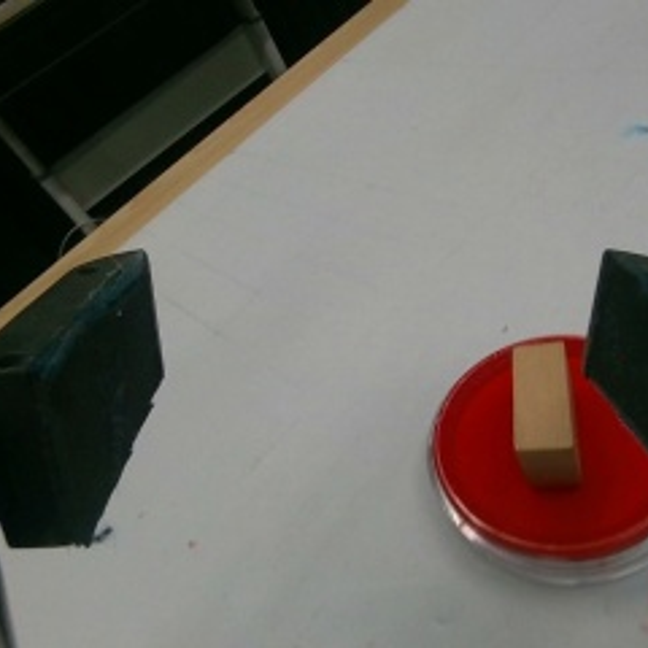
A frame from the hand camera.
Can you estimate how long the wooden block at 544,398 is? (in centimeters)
4.0 cm.
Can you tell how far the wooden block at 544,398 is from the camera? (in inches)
6.4 in.
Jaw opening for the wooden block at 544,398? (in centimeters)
1.5 cm.
